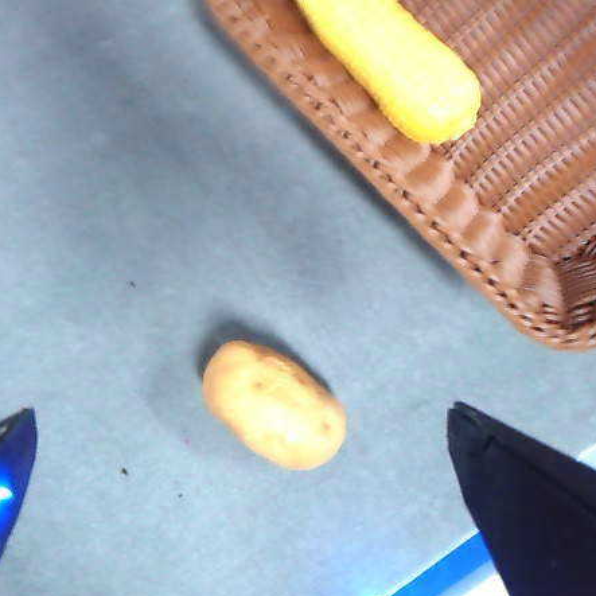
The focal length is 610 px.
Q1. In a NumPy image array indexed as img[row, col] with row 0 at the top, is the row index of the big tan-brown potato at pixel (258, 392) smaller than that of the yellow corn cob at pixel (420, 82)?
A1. no

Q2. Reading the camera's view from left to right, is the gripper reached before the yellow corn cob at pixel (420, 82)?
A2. yes

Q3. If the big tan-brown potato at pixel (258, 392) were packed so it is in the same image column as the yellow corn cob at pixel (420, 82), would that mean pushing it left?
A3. no

